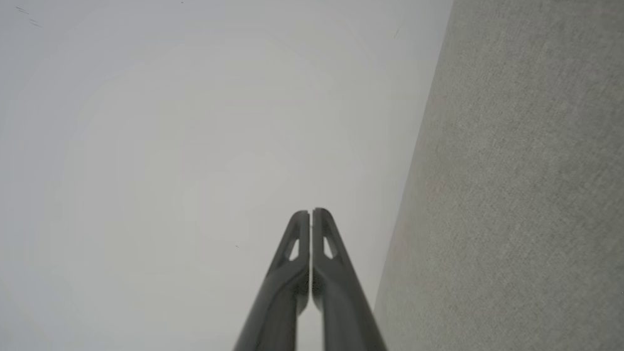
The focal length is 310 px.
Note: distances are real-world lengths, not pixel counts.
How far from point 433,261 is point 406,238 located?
9.5cm

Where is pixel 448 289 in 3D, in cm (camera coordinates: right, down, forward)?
(12.5, 10.3, 28.8)

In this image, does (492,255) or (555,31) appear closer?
(555,31)

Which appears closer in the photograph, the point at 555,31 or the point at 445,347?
the point at 555,31

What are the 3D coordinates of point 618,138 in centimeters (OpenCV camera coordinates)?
(13.7, -1.7, 13.6)

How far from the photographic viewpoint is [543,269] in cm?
17.9

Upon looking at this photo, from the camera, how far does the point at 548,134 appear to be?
0.17 meters

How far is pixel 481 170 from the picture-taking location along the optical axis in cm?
24.2

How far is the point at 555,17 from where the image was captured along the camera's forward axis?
172 millimetres

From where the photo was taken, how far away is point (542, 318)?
0.589 feet

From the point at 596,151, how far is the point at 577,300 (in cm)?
7.6

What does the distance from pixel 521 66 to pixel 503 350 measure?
0.621ft

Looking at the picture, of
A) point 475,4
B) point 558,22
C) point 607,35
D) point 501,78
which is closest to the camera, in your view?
point 607,35

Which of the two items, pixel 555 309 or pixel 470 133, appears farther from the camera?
pixel 470 133

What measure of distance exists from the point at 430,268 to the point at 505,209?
0.469ft

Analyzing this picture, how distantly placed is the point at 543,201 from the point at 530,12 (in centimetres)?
11.9

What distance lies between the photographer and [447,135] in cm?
30.6

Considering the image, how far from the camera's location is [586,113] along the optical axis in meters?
0.15

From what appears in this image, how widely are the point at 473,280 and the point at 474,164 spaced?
92mm

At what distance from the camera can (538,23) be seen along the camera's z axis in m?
0.18

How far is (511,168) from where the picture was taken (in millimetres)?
206

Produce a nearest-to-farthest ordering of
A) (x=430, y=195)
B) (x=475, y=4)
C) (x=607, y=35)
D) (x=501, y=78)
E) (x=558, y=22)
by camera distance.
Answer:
(x=607, y=35) → (x=558, y=22) → (x=501, y=78) → (x=475, y=4) → (x=430, y=195)

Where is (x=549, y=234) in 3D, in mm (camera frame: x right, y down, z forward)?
(132, 33, 174)
